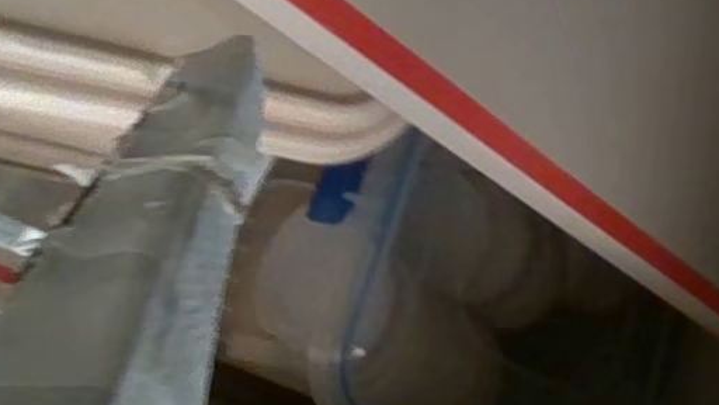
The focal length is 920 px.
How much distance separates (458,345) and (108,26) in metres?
0.319

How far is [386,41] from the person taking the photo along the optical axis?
9.11 inches

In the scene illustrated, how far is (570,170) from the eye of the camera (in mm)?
281

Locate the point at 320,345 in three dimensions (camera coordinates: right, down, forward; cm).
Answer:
(-2.0, 7.5, 49.6)

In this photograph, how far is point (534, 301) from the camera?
23.16 inches

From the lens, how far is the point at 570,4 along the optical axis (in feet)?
0.914

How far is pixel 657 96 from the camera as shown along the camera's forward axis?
1.027ft

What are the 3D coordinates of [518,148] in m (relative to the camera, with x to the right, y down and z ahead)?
(0.047, -0.016, 0.265)

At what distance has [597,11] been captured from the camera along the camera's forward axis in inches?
11.32

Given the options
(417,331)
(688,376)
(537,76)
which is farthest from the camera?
(688,376)

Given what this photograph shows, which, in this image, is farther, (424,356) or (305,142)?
(424,356)

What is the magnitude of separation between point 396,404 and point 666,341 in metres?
0.249

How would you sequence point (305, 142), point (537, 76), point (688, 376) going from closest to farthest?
point (537, 76) → point (305, 142) → point (688, 376)

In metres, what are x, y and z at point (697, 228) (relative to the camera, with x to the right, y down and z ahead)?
(0.127, 0.010, 0.332)

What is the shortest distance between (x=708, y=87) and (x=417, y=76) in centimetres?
15.4

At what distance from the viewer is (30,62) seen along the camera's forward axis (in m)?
0.271

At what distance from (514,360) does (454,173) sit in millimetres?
125

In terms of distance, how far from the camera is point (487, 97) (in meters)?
0.257

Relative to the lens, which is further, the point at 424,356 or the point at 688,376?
the point at 688,376

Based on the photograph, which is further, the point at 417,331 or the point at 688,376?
the point at 688,376

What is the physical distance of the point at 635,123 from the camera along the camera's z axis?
0.998 ft

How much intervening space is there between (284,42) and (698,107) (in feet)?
0.513

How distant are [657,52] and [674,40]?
0.013m
